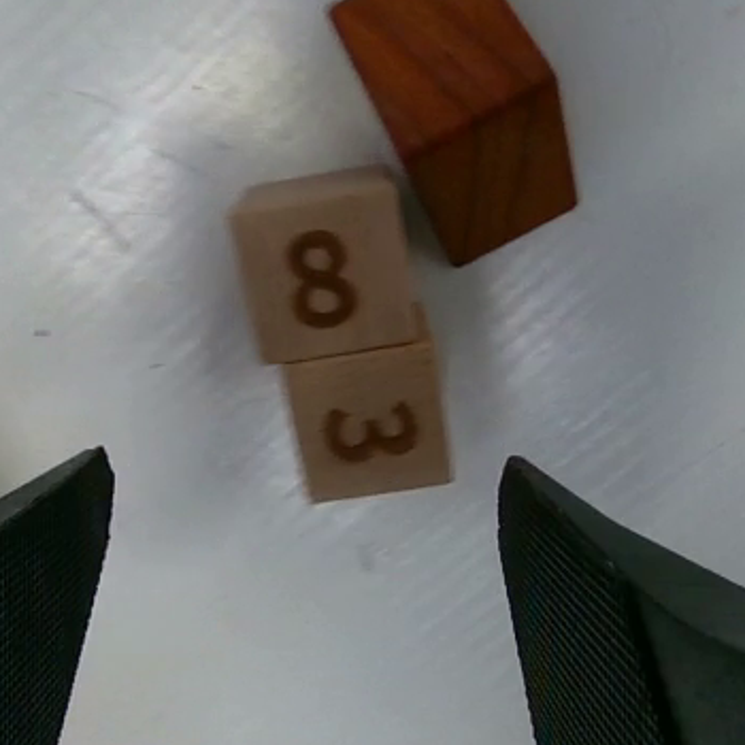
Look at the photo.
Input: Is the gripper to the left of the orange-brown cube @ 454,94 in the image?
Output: Yep
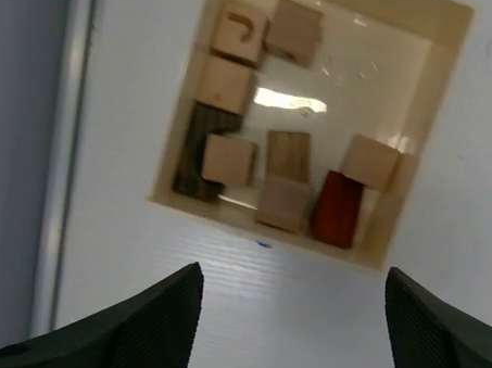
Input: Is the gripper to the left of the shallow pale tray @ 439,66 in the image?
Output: Yep
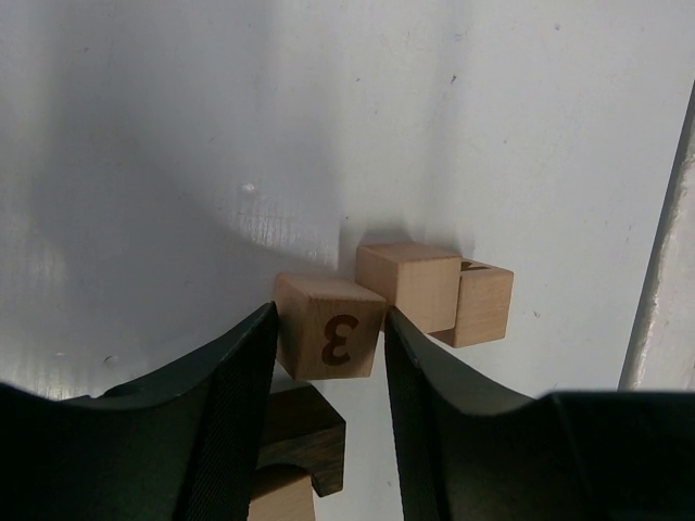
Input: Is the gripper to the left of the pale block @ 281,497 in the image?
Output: Nope
